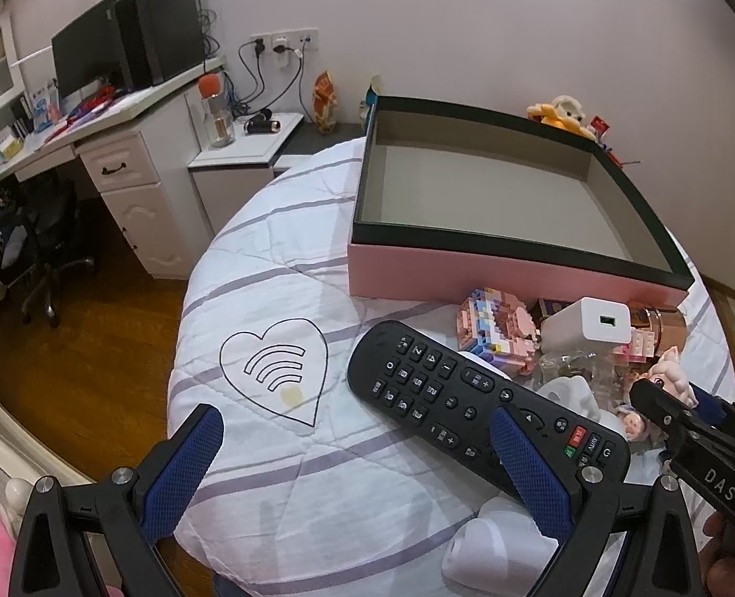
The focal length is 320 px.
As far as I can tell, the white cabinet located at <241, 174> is 90.3 cm from the camera.
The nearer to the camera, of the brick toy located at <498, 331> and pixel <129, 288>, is the brick toy located at <498, 331>.
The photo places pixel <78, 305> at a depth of 106.7 cm.
